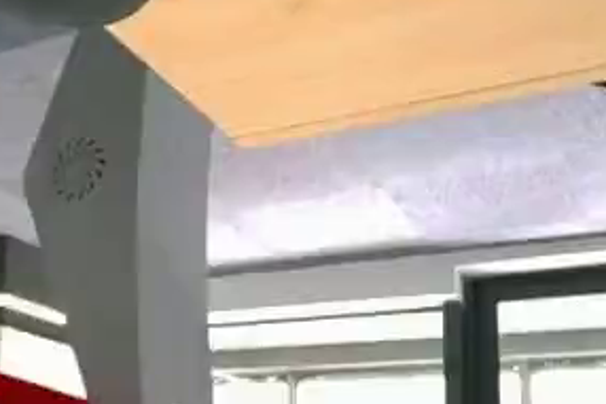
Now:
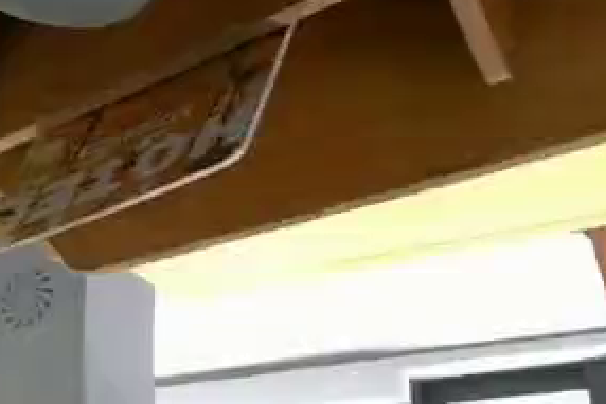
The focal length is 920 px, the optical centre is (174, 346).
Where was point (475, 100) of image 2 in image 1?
out of view
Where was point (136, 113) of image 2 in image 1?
out of view
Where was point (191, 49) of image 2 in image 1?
out of view
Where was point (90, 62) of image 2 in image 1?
out of view
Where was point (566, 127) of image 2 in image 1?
out of view
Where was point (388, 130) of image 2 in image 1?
out of view
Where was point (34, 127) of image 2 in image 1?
out of view
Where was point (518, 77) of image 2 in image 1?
out of view
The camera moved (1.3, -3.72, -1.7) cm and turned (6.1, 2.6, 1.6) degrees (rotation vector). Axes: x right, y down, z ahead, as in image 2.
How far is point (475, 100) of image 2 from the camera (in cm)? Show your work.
Match in image 1: out of view, so can't triangulate
Estimated depth ≈ 15.4 cm
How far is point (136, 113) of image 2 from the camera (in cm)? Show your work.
Match in image 1: out of view, so can't triangulate
Estimated depth ≈ 15.9 cm
